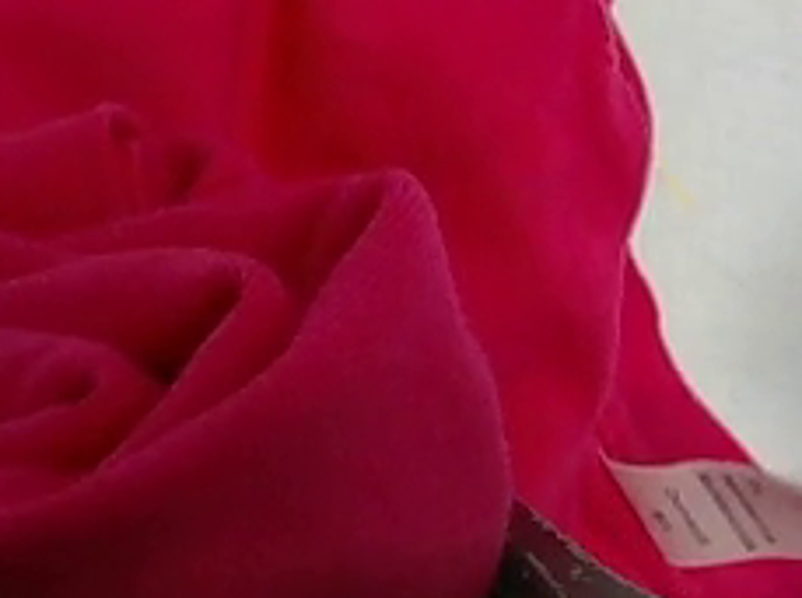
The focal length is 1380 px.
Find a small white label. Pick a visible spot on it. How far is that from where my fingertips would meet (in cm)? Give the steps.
Where the fingertips would meet: pixel (161, 486), depth ≈ 14.9 cm
Small white label: pixel (705, 508), depth ≈ 23.3 cm
Ahead = object depth - fingertip depth = 23.3 - 14.9 = 8.4 cm
Right of the fingertips ≈ 8.9 cm
Down from the fingertips ≈ 1.4 cm
Straight-line distance = √(ahead² + right² + down²) = √(8.4² + 8.9² + 1.4²) = 12.3 cm
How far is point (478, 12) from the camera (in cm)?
18.7
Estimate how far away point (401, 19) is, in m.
0.181
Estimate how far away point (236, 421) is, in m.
0.101
